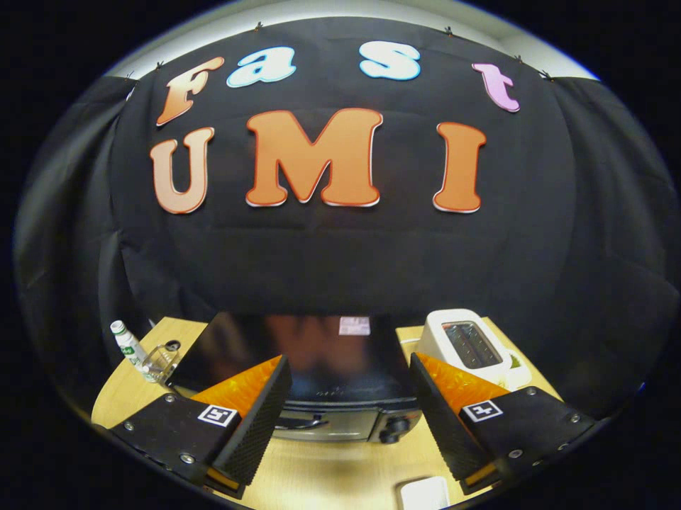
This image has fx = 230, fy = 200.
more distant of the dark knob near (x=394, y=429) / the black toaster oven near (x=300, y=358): the black toaster oven
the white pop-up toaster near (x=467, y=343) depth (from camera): 32.2cm
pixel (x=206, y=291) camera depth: 68.4cm
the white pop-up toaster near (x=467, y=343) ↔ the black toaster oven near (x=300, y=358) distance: 27.1cm
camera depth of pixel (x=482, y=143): 49.2cm
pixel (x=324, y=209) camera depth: 57.5cm
